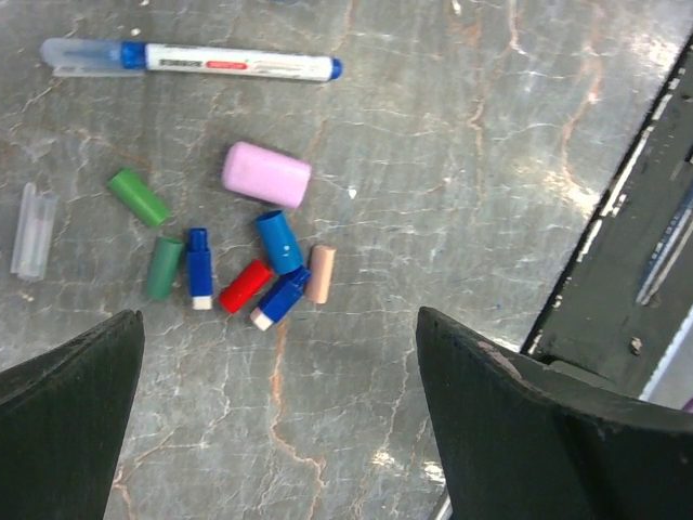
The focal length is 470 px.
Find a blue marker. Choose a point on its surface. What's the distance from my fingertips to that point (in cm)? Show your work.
Where the fingertips would meet: at (278, 320), depth ≈ 14.9 cm
Blue marker: at (83, 59), depth ≈ 20.3 cm
Forward = object depth - fingertip depth = 20.3 - 14.9 = 5.4 cm
Right of the fingertips ≈ -8.6 cm
Down from the fingertips ≈ -10.7 cm
Distance = √(forward² + right² + down²) = √(5.4² + (-8.6)² + (-10.7)²) = 14.8 cm
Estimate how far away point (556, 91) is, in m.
0.271
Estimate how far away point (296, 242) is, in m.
0.246
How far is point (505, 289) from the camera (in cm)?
29.9
